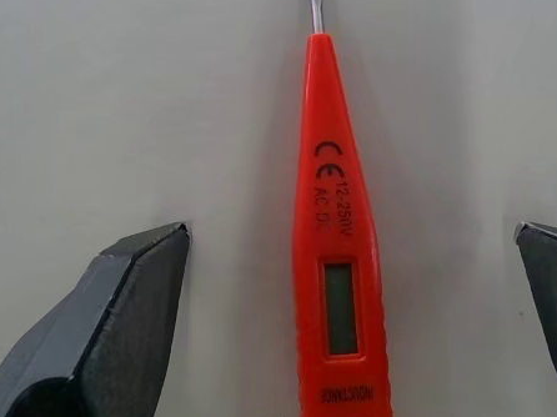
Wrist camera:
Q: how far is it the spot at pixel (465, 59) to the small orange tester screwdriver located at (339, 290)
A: 62mm
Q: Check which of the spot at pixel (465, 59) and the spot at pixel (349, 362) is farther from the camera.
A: the spot at pixel (465, 59)
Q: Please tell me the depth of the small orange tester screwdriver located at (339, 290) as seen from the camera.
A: 94mm
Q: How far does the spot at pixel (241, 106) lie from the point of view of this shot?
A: 109mm
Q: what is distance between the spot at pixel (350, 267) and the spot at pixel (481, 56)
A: 60mm
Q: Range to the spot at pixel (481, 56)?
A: 111mm
